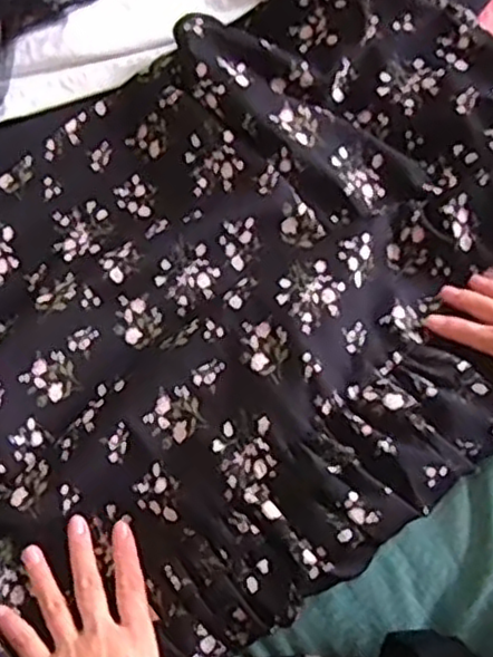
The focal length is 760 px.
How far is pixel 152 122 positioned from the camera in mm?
637

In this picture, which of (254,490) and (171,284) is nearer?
(254,490)

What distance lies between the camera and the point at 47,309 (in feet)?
1.84

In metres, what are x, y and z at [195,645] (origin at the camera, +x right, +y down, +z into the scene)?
(-0.034, 0.207, 0.483)

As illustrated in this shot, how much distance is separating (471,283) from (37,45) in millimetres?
409

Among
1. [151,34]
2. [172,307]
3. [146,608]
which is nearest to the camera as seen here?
[146,608]

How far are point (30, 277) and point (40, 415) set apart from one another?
12.1 cm

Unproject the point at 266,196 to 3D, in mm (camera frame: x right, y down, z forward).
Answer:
(13, -101, 605)

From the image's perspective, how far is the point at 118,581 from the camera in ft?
1.63

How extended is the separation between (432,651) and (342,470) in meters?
0.12

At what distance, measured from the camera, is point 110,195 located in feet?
2.08

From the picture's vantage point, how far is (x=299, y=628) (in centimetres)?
54.3

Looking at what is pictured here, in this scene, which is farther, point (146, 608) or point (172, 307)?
point (172, 307)

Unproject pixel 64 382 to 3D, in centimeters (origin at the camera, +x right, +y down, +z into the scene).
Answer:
(-14.0, 4.2, 56.9)

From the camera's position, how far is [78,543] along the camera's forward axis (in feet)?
1.69

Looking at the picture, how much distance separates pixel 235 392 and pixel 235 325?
2.08 inches

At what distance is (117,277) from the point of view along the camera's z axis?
0.57 metres

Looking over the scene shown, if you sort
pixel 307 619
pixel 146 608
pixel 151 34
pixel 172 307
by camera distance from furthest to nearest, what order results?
pixel 151 34
pixel 172 307
pixel 307 619
pixel 146 608

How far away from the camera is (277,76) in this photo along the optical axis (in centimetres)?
65.5

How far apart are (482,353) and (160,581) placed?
0.27 m

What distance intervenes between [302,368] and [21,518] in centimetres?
22.3

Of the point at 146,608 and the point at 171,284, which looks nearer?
the point at 146,608

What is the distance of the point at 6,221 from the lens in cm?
62.1
